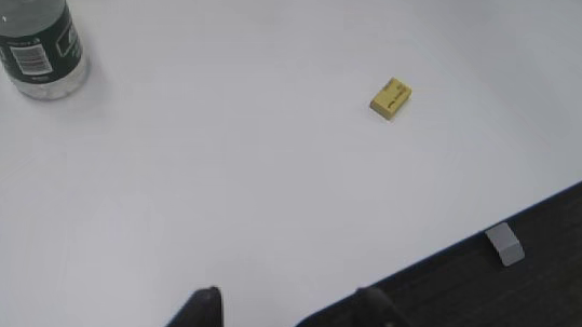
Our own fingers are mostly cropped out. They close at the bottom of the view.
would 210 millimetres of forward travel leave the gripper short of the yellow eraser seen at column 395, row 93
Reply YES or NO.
YES.
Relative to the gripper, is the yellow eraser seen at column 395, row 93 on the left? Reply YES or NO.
NO.
